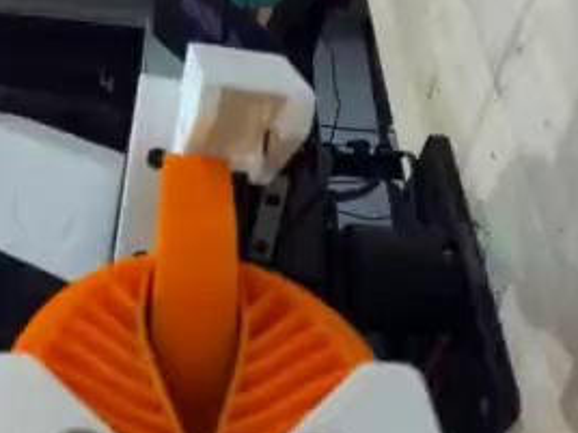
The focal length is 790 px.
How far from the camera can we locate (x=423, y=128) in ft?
1.876

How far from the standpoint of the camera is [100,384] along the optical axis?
12.4cm

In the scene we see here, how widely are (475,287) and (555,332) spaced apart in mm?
70

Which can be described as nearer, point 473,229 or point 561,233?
point 561,233

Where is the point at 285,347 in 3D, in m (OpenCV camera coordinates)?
(-0.001, 0.023, 0.137)

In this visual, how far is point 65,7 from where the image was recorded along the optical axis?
3.736 meters

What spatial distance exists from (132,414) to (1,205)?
9.31 inches

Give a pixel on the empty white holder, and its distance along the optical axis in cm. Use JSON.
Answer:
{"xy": [244, 102], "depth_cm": 24.5}

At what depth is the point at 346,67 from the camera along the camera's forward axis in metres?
2.826

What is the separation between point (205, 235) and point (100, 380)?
0.128ft

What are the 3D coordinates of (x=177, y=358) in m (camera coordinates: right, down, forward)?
(-0.020, 0.026, 0.140)

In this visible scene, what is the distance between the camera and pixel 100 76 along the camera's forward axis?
3.718m

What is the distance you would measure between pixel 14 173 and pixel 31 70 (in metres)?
3.554

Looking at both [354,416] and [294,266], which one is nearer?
[354,416]

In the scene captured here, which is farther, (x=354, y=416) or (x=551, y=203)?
(x=551, y=203)

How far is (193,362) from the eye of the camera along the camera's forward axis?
14.0 cm

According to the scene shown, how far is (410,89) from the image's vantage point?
60.8 centimetres

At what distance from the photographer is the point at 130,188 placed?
0.943 feet
